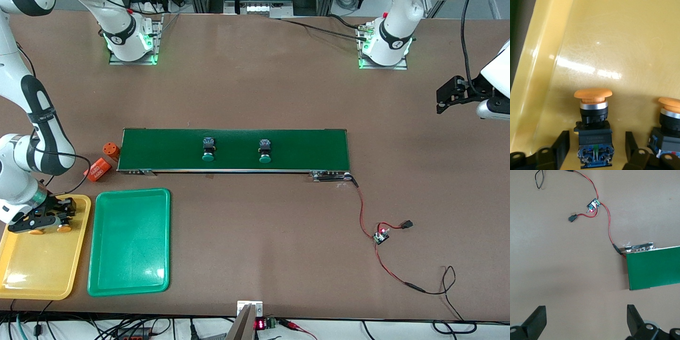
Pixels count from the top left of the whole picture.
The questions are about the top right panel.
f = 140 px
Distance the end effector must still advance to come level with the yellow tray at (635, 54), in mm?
14mm
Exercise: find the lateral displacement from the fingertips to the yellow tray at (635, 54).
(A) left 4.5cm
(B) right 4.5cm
B
